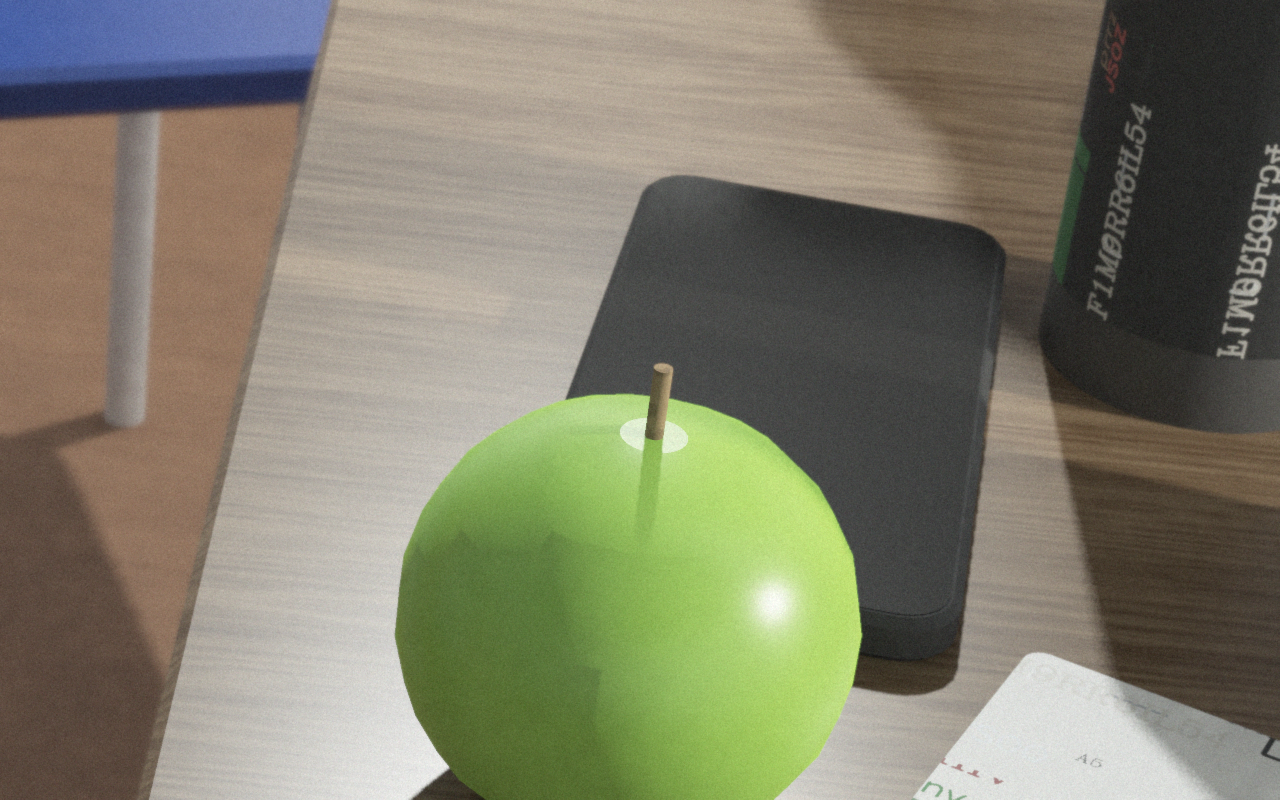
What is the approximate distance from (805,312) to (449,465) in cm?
7.9

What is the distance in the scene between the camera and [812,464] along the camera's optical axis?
51.8 centimetres

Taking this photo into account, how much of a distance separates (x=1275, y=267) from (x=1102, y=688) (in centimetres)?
9.7

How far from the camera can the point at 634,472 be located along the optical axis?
0.41 metres

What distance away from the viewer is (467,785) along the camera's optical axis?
427mm

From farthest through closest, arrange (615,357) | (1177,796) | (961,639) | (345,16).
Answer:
(345,16)
(615,357)
(961,639)
(1177,796)

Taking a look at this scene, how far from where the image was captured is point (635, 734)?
405 millimetres

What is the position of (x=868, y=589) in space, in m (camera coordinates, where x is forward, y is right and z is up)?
(0.487, 0.035, -0.029)

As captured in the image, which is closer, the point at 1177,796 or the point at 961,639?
the point at 1177,796

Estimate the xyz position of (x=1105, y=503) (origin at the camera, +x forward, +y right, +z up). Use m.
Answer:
(0.535, 0.078, -0.017)

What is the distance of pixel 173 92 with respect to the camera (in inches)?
67.79

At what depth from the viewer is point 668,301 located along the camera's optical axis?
561 millimetres

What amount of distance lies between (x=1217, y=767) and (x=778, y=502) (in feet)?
0.31

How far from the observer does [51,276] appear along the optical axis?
245.6cm

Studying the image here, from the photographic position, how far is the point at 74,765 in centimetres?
192.8

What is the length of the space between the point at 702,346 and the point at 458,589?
0.473ft

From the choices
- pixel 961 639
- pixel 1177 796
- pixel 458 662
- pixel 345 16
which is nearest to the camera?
pixel 458 662

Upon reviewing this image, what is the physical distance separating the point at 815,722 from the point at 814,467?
103 millimetres

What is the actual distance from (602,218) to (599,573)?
0.684ft

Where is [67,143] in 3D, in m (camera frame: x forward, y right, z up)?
(2.659, -0.475, 0.213)

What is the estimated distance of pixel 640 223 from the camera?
1.924ft

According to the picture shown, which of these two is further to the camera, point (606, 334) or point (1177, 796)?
point (606, 334)

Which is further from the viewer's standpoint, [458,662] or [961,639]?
[961,639]
